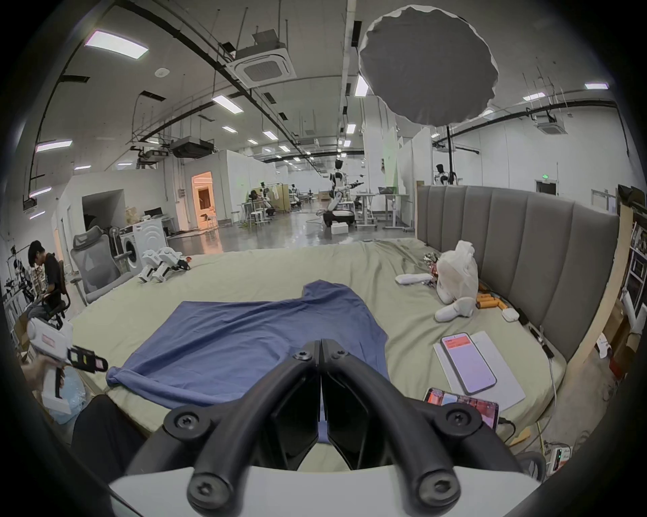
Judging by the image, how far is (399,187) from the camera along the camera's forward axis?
3474 mm

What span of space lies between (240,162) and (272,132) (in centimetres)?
176.3

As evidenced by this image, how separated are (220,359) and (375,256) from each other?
0.787 m

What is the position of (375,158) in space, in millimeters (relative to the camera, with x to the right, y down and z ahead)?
(1610, -3127, 5313)

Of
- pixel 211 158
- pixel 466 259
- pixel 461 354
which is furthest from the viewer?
pixel 211 158

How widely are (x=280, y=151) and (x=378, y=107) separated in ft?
13.767

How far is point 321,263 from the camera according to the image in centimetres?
91.4

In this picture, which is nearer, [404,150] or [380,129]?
[404,150]

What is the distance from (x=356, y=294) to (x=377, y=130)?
6328 mm

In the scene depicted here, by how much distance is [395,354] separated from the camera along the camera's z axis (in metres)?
0.359

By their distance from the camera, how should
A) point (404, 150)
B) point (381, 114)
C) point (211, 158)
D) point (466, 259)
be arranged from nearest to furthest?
point (466, 259) < point (404, 150) < point (381, 114) < point (211, 158)

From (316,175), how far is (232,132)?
410.2 centimetres

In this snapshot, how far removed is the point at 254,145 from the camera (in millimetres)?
6784

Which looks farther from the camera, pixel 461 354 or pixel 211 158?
pixel 211 158

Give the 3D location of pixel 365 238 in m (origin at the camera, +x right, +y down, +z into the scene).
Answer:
(0.719, -0.347, 3.224)

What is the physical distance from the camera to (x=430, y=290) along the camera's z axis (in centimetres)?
57.8

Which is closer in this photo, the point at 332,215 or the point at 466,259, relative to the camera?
the point at 466,259

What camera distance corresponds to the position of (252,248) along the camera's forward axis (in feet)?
10.875

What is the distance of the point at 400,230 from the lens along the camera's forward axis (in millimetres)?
3595

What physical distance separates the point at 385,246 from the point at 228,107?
5.162m

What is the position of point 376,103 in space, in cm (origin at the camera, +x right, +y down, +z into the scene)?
(173.5, -510.2, 475.3)

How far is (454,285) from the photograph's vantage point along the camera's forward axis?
481 millimetres

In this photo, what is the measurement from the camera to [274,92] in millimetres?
5210
